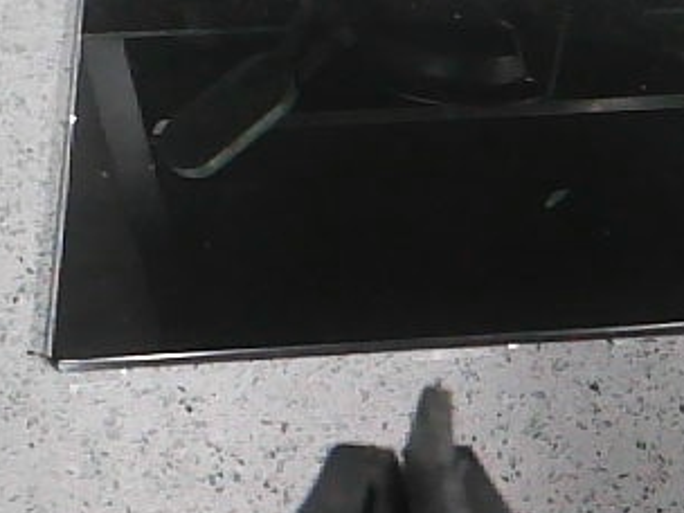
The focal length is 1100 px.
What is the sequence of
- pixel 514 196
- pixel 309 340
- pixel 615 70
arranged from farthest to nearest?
pixel 615 70 > pixel 514 196 > pixel 309 340

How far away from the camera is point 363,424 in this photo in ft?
0.97

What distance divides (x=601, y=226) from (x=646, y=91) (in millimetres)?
57

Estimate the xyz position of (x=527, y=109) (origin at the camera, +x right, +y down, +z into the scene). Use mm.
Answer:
(59, -47, 350)

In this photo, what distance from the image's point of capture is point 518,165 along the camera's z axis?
33.8cm

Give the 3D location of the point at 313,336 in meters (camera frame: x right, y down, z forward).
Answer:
(-0.008, 0.022, 0.308)

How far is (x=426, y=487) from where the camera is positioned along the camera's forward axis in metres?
0.11

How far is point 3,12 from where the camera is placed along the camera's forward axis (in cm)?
38.1

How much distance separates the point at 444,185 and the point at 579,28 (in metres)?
0.08

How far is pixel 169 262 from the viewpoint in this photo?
322 millimetres

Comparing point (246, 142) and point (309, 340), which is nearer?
point (309, 340)

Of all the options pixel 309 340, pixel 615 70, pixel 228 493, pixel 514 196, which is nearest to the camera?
pixel 228 493

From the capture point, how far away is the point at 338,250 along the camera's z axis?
32.3 cm

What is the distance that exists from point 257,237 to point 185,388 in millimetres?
51

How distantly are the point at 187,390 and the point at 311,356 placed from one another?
35 mm

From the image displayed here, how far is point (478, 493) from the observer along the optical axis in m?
0.11

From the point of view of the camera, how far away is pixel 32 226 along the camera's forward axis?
333 millimetres

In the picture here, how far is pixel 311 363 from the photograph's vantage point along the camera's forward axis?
1.004ft

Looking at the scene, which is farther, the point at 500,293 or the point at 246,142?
the point at 246,142

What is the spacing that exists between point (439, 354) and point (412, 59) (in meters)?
0.11

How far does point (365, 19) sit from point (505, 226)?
3.70 inches

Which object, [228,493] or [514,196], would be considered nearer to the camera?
[228,493]

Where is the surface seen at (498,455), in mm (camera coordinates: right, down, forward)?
(42, 53, 291)
